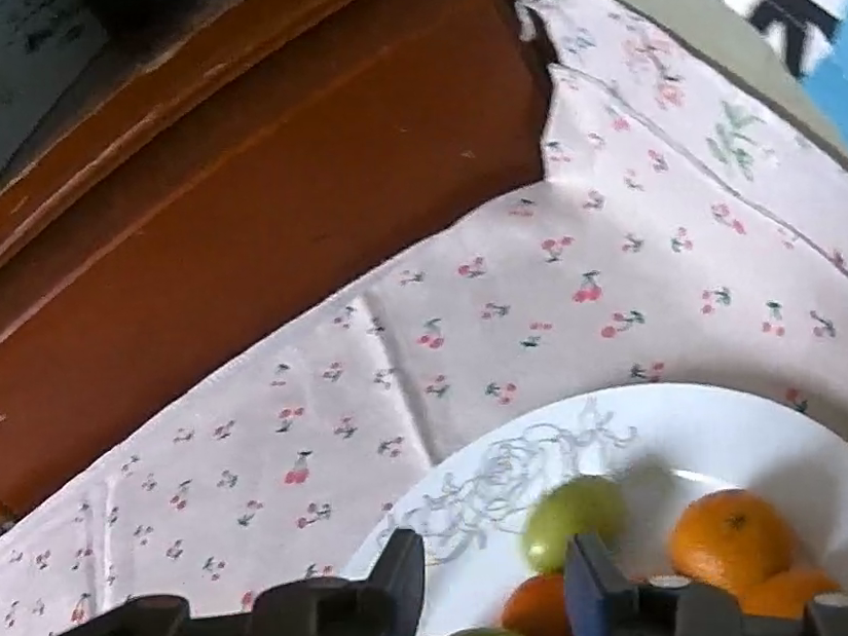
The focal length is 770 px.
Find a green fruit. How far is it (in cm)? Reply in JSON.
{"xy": [580, 506], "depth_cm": 23.6}
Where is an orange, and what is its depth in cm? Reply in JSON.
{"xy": [729, 538], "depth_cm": 19.9}
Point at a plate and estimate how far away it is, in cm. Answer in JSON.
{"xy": [671, 441], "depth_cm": 25.6}
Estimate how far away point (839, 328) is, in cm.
23.4
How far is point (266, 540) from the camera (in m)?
0.329
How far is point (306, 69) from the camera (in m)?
0.337
